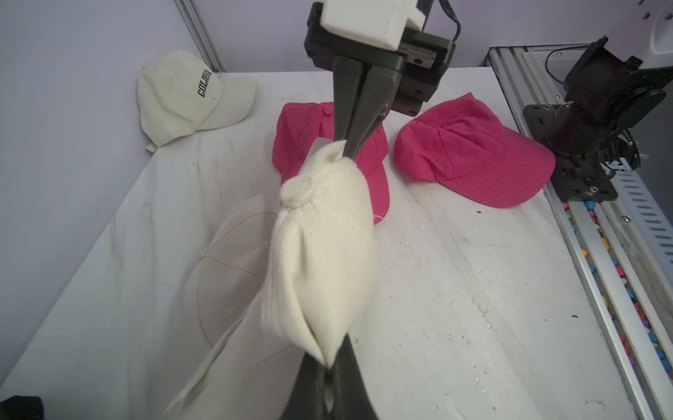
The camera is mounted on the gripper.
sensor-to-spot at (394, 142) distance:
0.446 metres.
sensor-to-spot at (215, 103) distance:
0.523 metres.
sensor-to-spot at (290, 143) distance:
0.417 metres.
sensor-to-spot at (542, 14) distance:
0.522 metres.
